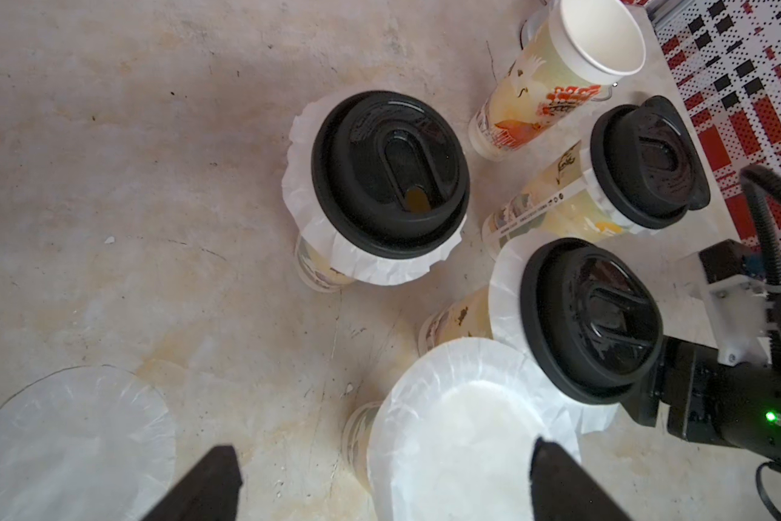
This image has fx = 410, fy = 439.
offset fingertips→the lid at pixel (x=391, y=178), gripper frame, all three axes
No need to be exact.
Right 4 mm, up 19 mm, forward 129 mm
